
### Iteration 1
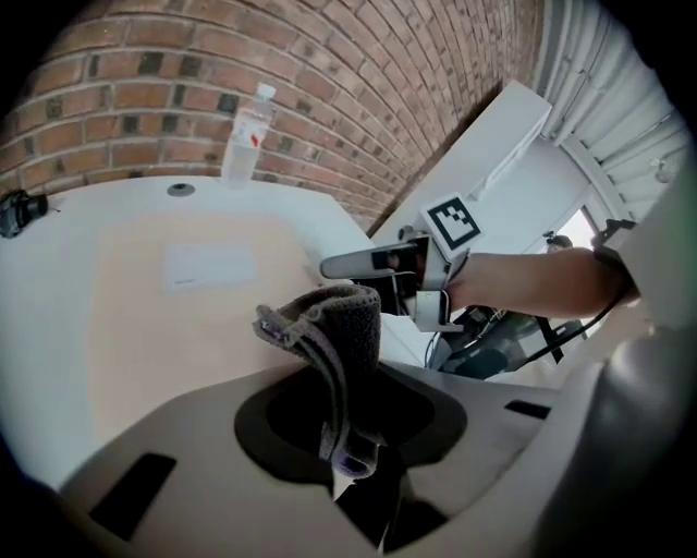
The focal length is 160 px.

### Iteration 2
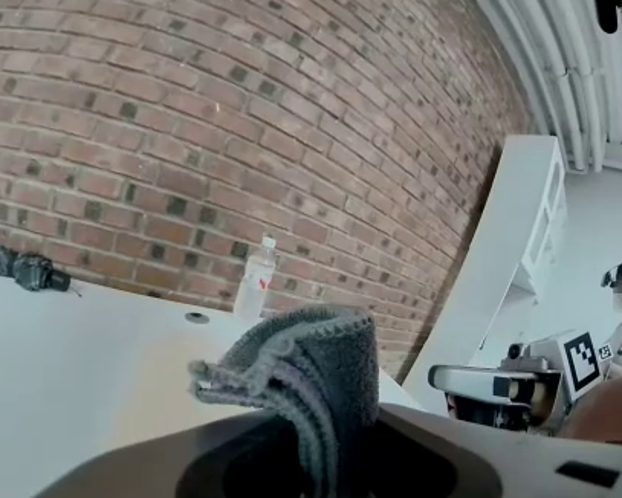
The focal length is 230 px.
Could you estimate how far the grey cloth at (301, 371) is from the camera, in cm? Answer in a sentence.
Seen from the camera, the grey cloth at (301, 371) lies at a depth of 6.4 centimetres.

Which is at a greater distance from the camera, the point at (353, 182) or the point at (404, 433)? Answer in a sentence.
Seen from the camera, of the point at (353, 182) and the point at (404, 433) the further one is the point at (353, 182).

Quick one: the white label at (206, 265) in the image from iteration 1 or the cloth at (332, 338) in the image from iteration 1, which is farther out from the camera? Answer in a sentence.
Out of the cloth at (332, 338) in the image from iteration 1 and the white label at (206, 265) in the image from iteration 1, the one further from the camera is the white label.

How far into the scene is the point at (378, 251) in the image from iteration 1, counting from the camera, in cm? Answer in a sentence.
Along the camera's viewing axis, the point at (378, 251) in the image from iteration 1 is 16.9 centimetres out.

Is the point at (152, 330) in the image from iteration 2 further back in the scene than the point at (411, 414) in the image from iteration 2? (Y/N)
Y

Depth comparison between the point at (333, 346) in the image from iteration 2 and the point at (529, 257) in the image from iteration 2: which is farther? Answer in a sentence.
Out of the point at (333, 346) in the image from iteration 2 and the point at (529, 257) in the image from iteration 2, the one further from the camera is the point at (529, 257) in the image from iteration 2.

